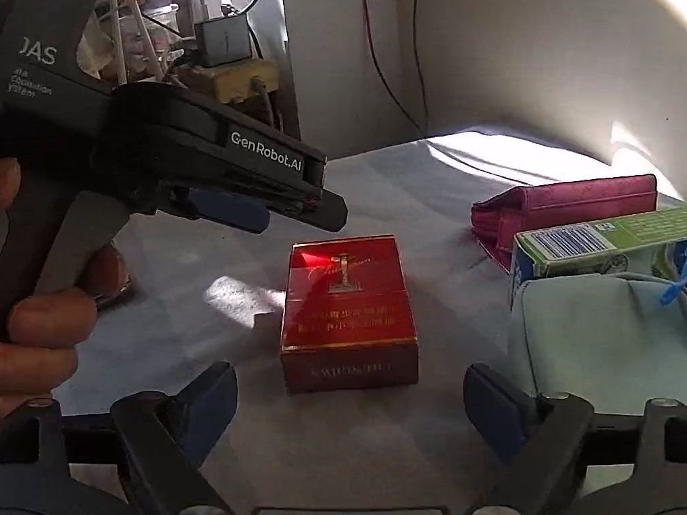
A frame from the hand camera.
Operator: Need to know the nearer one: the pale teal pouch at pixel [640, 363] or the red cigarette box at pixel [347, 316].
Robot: It looks like the pale teal pouch is nearer.
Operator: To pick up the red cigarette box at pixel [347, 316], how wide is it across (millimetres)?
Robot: Roughly 54 mm.
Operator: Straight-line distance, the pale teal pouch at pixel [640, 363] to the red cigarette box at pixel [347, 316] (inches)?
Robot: Roughly 4.7 in in a straight line.
